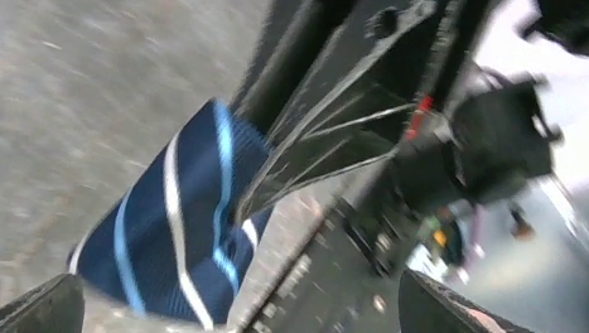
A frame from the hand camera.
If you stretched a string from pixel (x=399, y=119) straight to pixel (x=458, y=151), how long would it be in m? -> 0.269 m
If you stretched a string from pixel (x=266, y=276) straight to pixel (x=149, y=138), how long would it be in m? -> 0.130 m
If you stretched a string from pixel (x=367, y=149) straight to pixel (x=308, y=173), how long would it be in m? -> 0.029 m
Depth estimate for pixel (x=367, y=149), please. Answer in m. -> 0.217 m
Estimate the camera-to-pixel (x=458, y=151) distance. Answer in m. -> 0.465 m
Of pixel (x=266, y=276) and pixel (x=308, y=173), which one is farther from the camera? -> pixel (x=266, y=276)
